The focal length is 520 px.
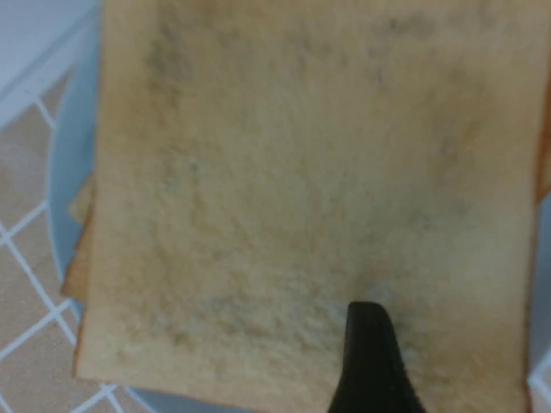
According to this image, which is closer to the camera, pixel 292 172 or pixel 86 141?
pixel 292 172

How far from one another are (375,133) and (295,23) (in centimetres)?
3.6

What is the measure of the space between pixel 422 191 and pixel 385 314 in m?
0.043

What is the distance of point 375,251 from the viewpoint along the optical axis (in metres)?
0.139

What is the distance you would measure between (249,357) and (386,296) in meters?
0.041

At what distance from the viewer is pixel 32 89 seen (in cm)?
21.7

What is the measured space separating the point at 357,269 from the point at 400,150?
0.111 ft

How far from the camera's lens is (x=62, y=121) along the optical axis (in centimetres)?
19.2

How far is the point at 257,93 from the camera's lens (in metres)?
0.141

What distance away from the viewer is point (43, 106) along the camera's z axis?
217 millimetres

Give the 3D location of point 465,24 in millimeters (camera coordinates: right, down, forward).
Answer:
(47, -45, 130)

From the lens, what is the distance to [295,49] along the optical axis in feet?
0.458

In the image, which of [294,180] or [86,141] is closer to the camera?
[294,180]

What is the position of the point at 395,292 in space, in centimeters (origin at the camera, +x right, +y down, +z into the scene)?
(3.2, 2.3, 13.7)

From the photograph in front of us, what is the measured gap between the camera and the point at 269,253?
0.142 meters

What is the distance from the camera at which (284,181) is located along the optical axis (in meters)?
0.142

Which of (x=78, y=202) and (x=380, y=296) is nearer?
(x=380, y=296)

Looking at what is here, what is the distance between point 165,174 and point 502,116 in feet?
0.292

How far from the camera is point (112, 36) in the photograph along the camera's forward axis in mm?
141

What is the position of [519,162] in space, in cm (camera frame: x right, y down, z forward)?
(6.2, -1.1, 13.1)
